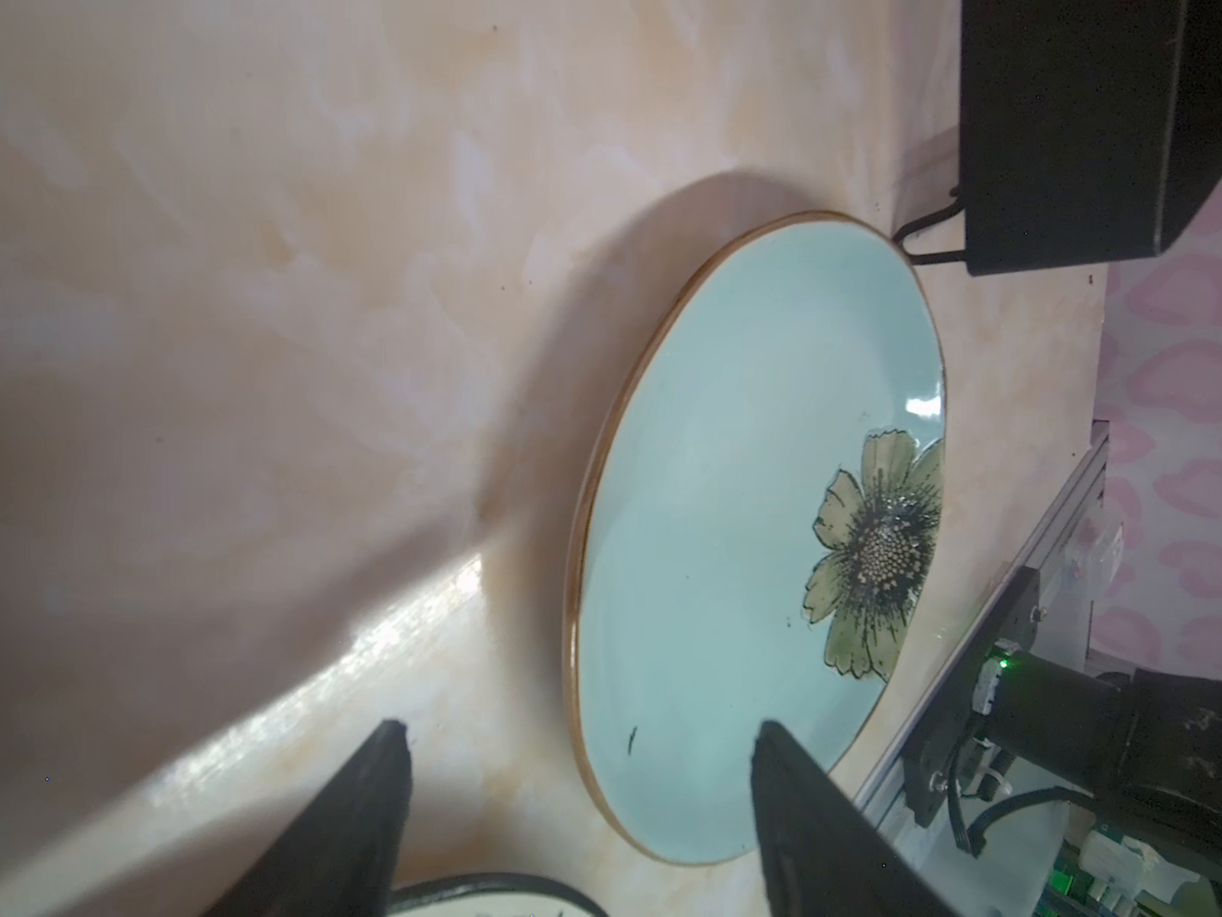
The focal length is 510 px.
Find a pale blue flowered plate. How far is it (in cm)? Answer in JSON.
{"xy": [761, 507], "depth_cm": 18.5}
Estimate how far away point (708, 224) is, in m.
0.154
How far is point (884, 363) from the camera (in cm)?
19.7
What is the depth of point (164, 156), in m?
0.083
